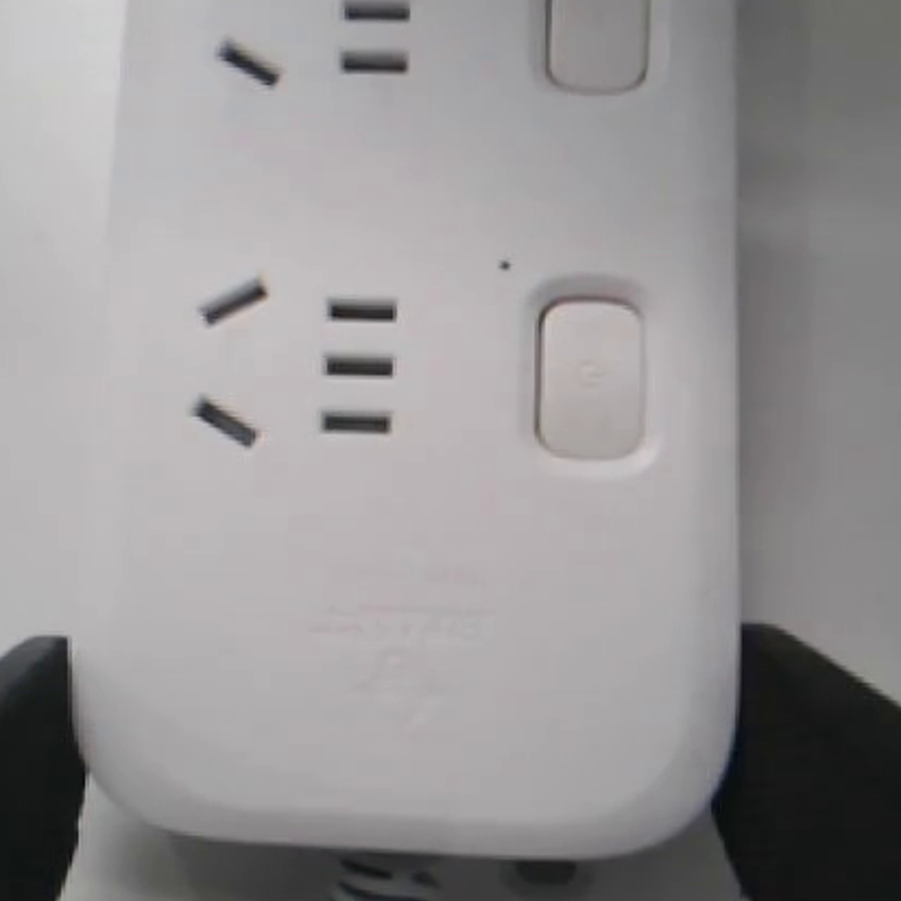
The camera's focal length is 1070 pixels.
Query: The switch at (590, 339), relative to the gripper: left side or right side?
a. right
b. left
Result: a.
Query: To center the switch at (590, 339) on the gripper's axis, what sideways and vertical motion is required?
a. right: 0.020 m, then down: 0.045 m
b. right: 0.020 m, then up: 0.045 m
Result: b.
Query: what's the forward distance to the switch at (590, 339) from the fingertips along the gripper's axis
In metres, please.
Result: 0.010 m.
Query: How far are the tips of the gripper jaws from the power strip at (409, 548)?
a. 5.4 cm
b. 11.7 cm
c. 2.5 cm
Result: c.
